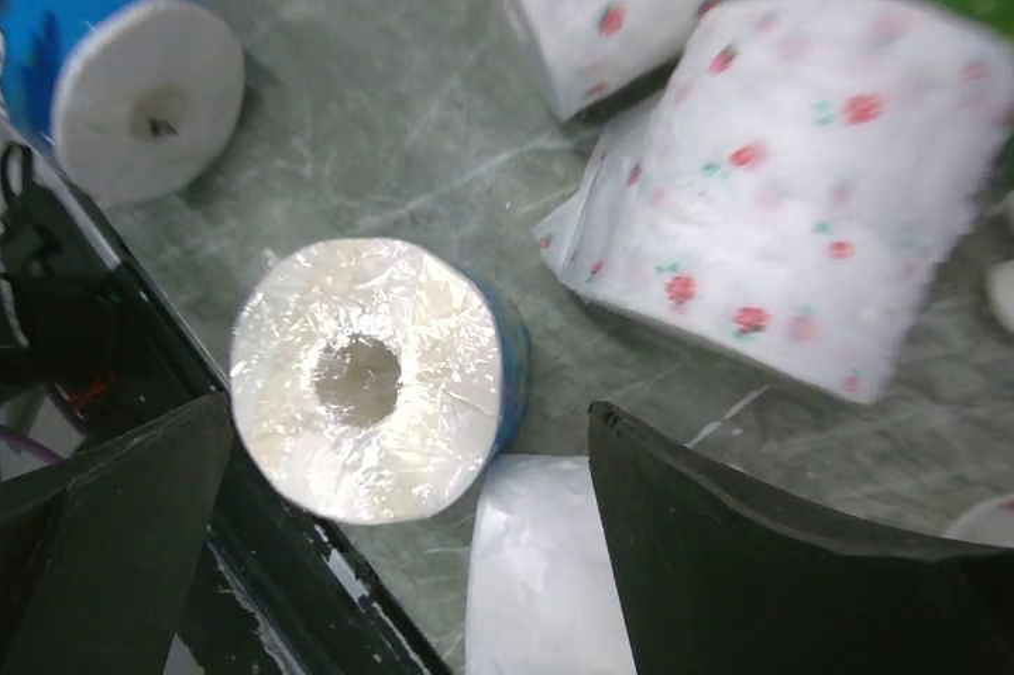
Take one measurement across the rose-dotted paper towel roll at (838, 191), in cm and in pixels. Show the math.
Actual size ≈ 10.4 cm
Edge pixels: (665, 99), (950, 251)
Size in the image = √((950 − 665)² + (251 − 99)²) = 323 px
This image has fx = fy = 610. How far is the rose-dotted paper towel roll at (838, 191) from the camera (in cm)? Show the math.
Depth = focal length × actual size / size in the image = 610 × 10.4 / 323 = 19.6 cm
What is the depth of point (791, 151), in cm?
18.7
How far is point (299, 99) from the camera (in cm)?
34.9
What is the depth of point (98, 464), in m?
0.098
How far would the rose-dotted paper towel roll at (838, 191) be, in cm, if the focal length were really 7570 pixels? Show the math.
Depth = focal length × actual size / size in the image = 7570 × 10.4 / 323 = 243.7 cm
